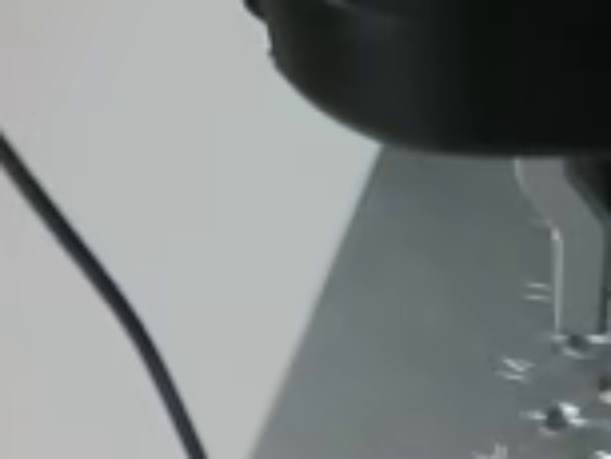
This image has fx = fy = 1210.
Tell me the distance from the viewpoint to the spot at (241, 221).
approx. 0.735m
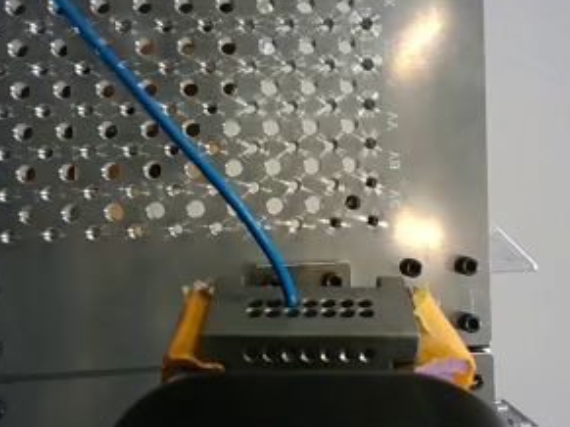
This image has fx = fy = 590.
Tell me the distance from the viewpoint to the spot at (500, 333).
approx. 0.337m
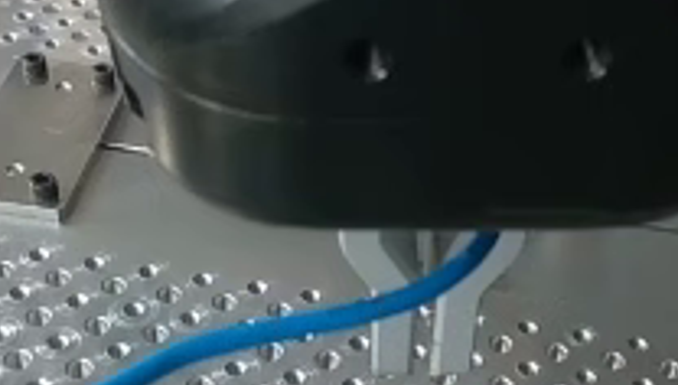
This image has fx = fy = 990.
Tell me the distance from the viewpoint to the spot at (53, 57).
approx. 0.465m
